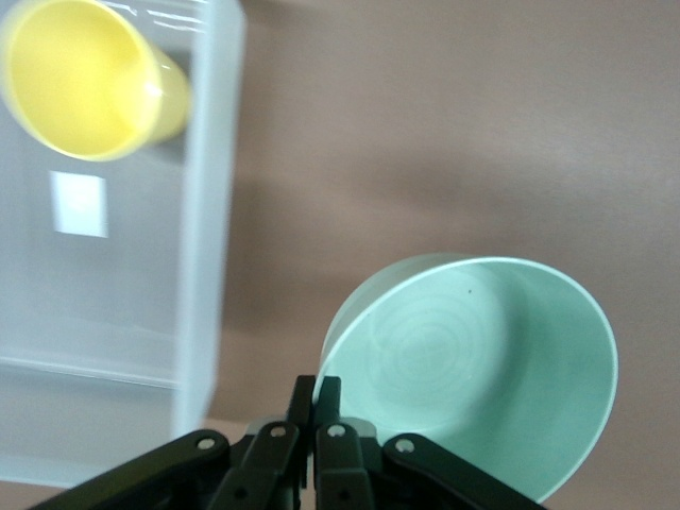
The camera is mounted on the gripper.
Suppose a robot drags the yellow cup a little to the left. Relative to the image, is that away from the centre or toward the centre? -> Away from the centre
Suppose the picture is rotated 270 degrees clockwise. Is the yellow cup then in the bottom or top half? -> Bottom
